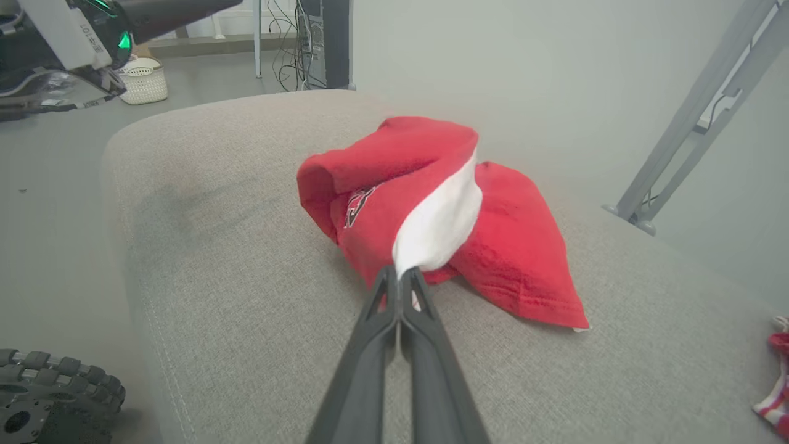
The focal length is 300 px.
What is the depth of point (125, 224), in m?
0.306
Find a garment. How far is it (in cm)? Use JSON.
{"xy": [371, 176], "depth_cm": 15.8}
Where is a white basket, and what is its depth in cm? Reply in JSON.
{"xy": [140, 74], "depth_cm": 134.3}
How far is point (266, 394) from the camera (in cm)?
18.7
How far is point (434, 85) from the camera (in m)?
0.853
